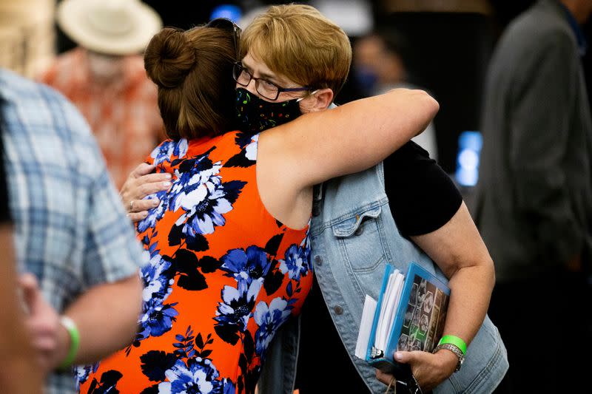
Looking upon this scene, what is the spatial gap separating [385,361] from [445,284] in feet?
1.64

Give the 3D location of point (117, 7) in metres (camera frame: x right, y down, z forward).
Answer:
(-1.54, -1.64, 14.77)

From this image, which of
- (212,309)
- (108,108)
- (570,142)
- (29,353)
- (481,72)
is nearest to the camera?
(29,353)

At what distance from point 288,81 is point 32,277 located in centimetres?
237

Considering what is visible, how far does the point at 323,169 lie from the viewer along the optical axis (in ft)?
14.6

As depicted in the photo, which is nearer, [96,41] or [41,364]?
[41,364]

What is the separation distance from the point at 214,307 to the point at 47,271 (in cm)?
166

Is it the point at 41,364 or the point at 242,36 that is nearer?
the point at 41,364

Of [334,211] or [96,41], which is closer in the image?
[334,211]

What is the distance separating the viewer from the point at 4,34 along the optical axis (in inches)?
892

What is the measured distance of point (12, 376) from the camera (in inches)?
86.7

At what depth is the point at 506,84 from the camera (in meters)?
7.80

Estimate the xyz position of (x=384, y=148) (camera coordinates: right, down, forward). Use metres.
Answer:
(0.23, -0.13, 4.52)

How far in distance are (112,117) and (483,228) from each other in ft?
16.7

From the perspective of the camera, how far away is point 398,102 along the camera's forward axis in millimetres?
4641

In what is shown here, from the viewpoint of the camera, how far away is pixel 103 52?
1313 cm

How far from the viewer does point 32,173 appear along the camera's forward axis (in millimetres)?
2594

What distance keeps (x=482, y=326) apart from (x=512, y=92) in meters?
2.91

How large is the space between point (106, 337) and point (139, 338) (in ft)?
4.96

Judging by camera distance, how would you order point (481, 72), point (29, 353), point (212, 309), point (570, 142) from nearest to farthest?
point (29, 353) → point (212, 309) → point (570, 142) → point (481, 72)

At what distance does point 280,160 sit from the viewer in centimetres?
446

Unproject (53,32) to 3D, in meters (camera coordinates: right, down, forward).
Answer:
(-2.54, -1.72, 17.98)

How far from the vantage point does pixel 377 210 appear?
4645mm
